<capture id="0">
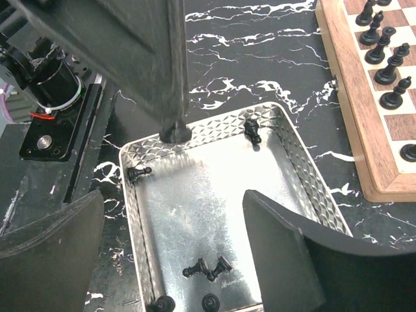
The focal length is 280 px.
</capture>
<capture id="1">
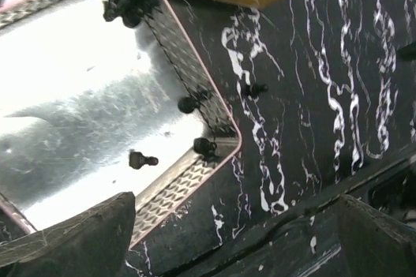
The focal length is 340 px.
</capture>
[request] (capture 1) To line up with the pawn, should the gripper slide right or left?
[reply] Left.
